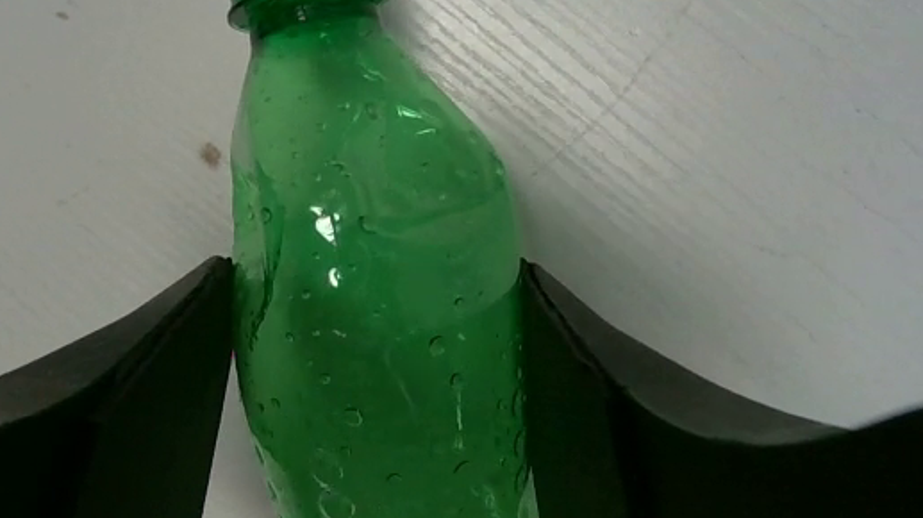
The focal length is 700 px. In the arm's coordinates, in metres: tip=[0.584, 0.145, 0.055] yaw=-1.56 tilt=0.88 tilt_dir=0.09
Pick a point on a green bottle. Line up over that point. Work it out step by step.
Green bottle: pixel (381, 349)
Going straight down, the gripper lands at: (379, 276)
Gap right in the picture: about 0.005 m
Gap up in the picture: about -0.008 m
Picture right, in the arm's axes = (cos(yaw), sin(yaw)) = (cos(-1.56), sin(-1.56)) = (0.011, -1.000)
Picture up, in the arm's axes = (-sin(yaw), cos(yaw)) = (1.000, 0.011)
Move = gap right * picture right + gap up * picture up = 0.005 * (0.011, -1.000) + (-0.008) * (1.000, 0.011) = (-0.008, -0.005) m
Target = tip + move = (0.584, 0.145) + (-0.008, -0.005) = (0.576, 0.140) m
Length of the move = sqrt((-0.008)^2 + (-0.005)^2) = 0.009 m
Lined up before moving (within 0.02 m)? 0.009 < 0.02, so yes
